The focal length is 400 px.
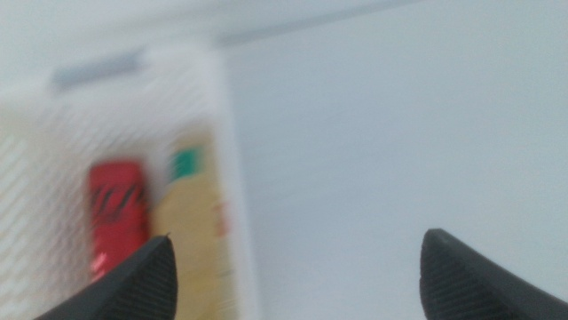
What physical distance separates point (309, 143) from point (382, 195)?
9.5 centimetres

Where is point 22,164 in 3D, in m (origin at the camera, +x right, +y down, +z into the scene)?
(-0.208, 0.003, 0.322)

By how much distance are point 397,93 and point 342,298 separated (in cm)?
23.0

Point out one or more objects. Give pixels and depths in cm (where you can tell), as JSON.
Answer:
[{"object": "yellow-liquid bottle", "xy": [192, 236]}, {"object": "red can", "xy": [116, 213], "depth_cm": 36.3}]

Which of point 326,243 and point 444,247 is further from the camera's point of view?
point 326,243

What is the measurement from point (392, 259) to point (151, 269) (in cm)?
34.5

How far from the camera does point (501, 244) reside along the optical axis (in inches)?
15.95

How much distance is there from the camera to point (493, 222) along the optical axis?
0.41 metres

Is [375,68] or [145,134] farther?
[375,68]

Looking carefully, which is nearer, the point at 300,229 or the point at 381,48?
the point at 300,229

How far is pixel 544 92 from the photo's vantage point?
1.491ft

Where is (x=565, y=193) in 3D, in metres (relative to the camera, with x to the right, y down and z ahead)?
(0.293, 0.034, 0.418)

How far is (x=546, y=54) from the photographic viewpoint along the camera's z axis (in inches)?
18.36

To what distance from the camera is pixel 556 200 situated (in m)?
0.42

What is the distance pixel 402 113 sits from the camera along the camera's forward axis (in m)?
0.45

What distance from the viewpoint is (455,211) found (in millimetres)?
416

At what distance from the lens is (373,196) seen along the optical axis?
42.3 cm

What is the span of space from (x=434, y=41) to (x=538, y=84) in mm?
125
